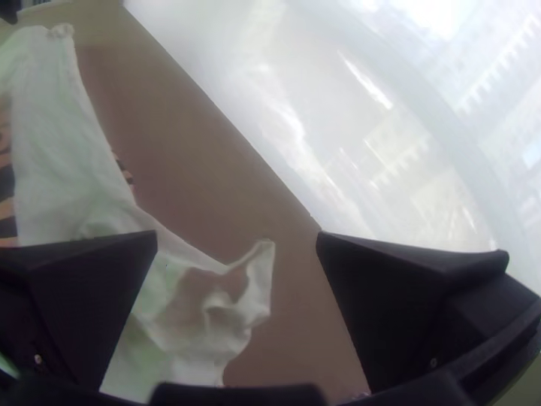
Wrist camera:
How far is the surface at (159, 352) located from the surface at (393, 180)? -> Straight-line distance, the surface at (159, 352) to the surface at (393, 180): 45.5 cm.
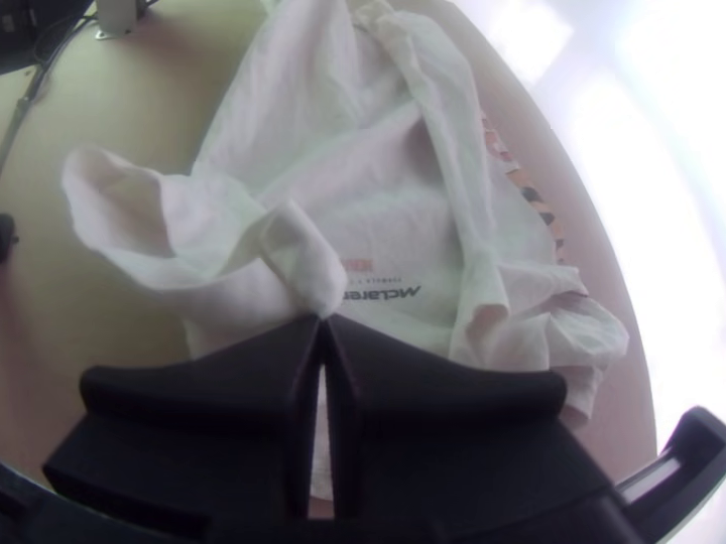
How far is the surface at (553, 247) located from the surface at (516, 72)? -> Straight-line distance, the surface at (553, 247) to the surface at (516, 72): 70.4 cm.
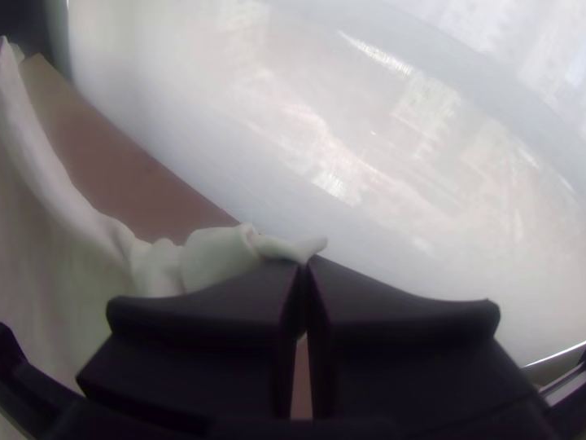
How far is the surface at (494, 106) located from the surface at (465, 64)? -> Straight-line distance, the surface at (494, 106) to the surface at (465, 64): 6.4 cm.
